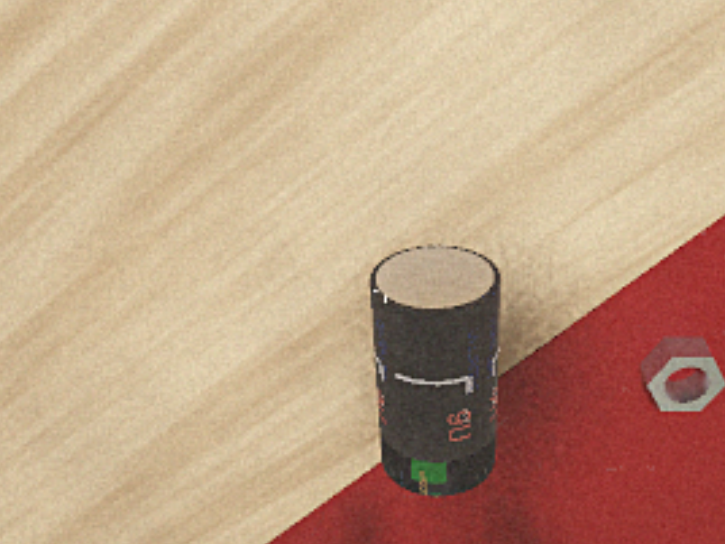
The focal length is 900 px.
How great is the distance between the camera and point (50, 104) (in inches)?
8.87

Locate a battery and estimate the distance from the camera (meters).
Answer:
(436, 366), 0.220 meters

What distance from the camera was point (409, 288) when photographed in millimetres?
222

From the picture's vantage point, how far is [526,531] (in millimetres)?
295

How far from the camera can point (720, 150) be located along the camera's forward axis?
0.225 m

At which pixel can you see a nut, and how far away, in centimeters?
(683, 388), 25.7 centimeters

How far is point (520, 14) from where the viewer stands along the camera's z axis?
21.0cm

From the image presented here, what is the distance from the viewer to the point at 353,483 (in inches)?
11.26
